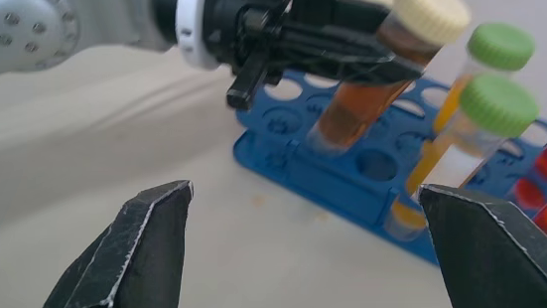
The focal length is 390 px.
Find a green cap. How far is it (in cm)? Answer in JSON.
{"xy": [495, 103], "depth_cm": 17.9}
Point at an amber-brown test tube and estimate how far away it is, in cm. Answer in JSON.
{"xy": [427, 17], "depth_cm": 17.5}
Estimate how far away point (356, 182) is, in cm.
25.0
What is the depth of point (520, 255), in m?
0.065
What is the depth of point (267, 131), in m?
0.269
